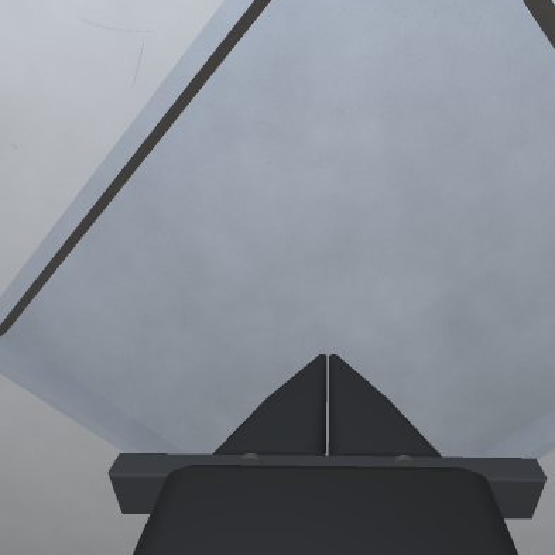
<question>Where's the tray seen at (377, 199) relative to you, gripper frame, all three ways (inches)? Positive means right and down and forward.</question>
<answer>0.9, -1.6, 2.6</answer>
